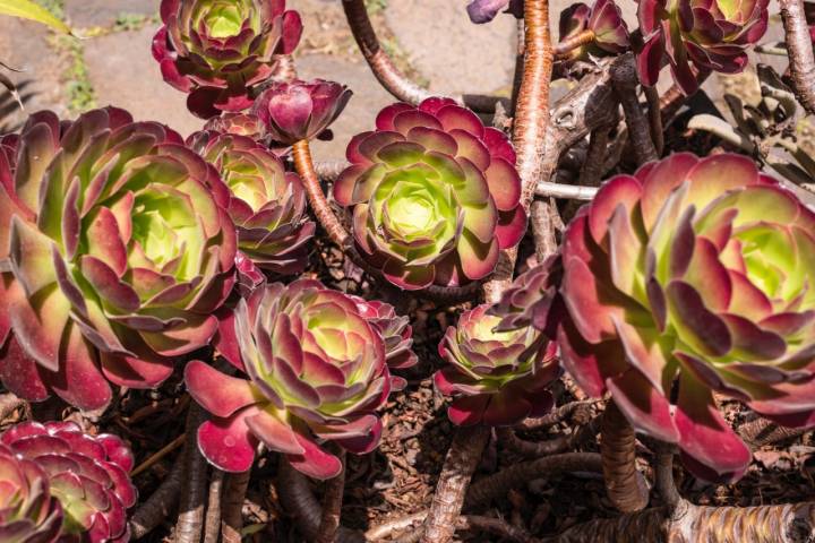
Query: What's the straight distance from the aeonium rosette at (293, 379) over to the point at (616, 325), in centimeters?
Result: approx 19 cm
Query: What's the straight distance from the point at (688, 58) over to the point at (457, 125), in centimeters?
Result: approx 18 cm
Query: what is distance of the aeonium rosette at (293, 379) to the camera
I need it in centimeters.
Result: The camera is 73 cm from the aeonium rosette at (293, 379).
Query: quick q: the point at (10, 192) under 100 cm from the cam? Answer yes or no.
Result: yes
